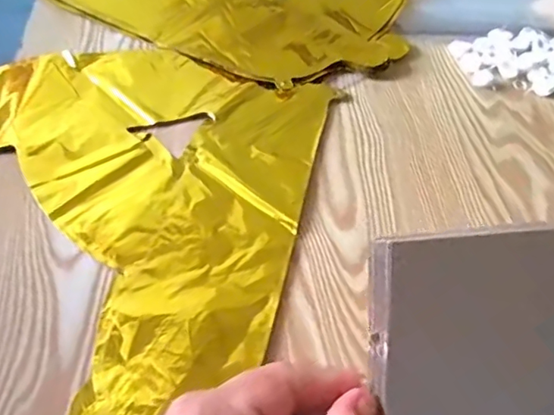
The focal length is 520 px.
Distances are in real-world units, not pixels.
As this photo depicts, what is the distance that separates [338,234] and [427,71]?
0.778 ft

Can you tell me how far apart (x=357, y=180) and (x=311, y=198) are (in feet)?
0.157

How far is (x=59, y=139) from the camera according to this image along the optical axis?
18.01 inches

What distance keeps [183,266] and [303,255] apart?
90mm

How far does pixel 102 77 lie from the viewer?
0.506 metres

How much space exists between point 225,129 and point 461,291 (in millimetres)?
264

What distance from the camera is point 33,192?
1.397 ft

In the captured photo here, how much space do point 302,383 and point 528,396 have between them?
5.65 inches

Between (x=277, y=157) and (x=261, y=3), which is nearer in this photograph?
(x=277, y=157)

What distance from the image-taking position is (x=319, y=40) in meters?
0.549

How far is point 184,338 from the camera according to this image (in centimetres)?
35.5

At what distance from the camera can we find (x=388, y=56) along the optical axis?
21.37 inches

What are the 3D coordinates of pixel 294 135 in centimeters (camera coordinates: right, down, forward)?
(1.6, -6.6, 47.4)

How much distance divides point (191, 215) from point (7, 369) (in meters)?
0.160

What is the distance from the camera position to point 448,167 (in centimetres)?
47.0

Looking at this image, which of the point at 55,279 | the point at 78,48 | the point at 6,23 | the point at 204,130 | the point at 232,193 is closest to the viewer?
the point at 55,279

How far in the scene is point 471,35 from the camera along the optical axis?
0.584 metres

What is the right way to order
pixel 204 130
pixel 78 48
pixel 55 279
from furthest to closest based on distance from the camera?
pixel 78 48 → pixel 204 130 → pixel 55 279

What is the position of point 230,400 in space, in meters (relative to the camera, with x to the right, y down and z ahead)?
(-0.016, 0.070, 0.195)

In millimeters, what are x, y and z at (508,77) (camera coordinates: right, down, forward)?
(248, -139, 543)

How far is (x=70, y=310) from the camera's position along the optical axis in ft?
1.232

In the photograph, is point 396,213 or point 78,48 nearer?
point 396,213
